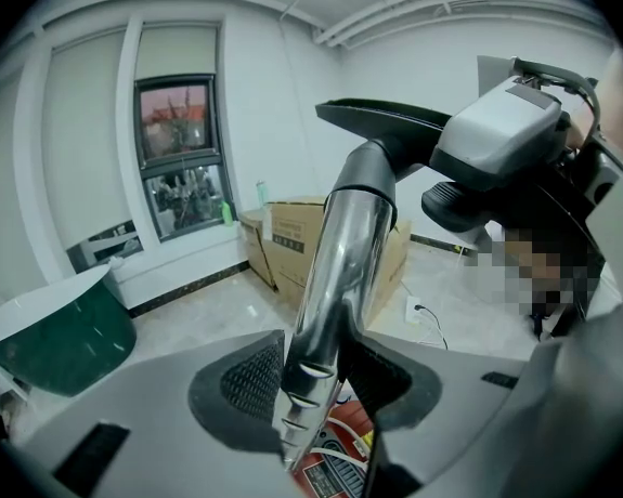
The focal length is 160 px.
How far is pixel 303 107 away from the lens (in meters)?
1.364

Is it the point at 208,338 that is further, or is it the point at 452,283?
the point at 452,283

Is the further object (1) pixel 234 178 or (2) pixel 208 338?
(1) pixel 234 178

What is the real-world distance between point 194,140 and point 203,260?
1.084 metres

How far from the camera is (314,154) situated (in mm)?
1608

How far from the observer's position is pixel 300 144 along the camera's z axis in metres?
1.475

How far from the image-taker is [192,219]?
1.325m

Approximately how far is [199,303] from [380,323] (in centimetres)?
126.7

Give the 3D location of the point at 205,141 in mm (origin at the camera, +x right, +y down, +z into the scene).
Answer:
(-972, -987, 1190)

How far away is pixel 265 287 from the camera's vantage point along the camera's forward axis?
1227 mm

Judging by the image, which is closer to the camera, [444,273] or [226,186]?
[444,273]

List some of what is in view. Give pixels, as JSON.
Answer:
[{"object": "shiny chrome metal wand", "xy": [337, 267]}]

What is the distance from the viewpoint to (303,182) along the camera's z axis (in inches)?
63.87

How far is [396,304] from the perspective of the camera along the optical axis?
0.939m

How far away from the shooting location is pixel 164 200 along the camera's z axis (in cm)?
111.9

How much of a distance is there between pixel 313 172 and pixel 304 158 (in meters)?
0.180

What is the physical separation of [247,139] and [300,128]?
1.891 feet

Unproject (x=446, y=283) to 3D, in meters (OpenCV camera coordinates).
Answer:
(1.043, 0.263, 1.033)
